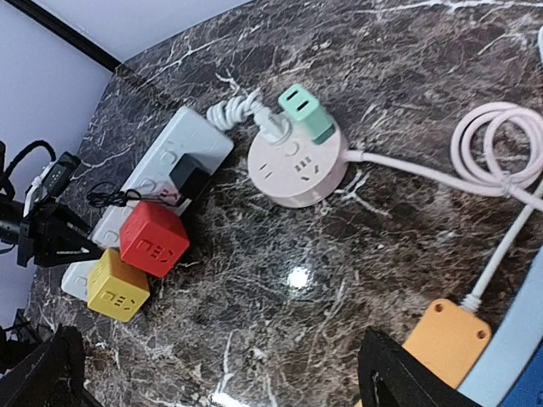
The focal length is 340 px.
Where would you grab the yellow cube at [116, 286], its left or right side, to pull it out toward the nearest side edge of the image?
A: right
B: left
B
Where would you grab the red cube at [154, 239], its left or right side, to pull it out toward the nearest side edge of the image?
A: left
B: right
A
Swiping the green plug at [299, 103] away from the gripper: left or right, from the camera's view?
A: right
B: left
A
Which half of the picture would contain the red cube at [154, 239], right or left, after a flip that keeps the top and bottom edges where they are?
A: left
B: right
B
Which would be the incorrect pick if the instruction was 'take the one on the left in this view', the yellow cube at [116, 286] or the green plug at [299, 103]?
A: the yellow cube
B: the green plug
B
